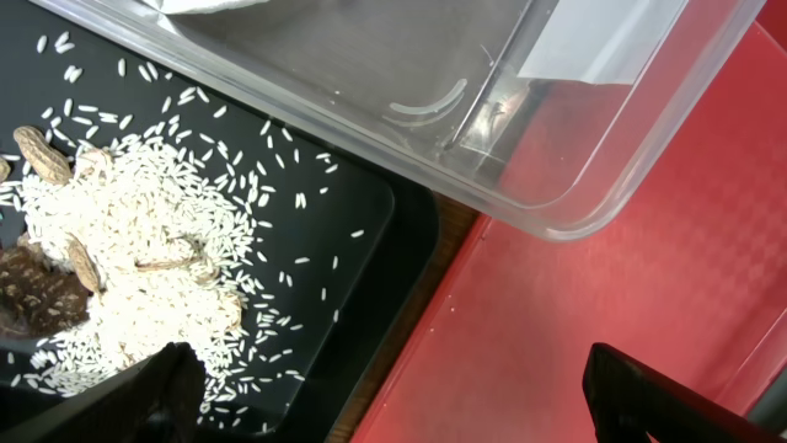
Could you estimate how far the red tray @ (665, 288) is from the fingertips of the gripper?
1) 0.254 meters
2) 0.086 meters
3) 0.050 meters
4) 0.148 meters
1

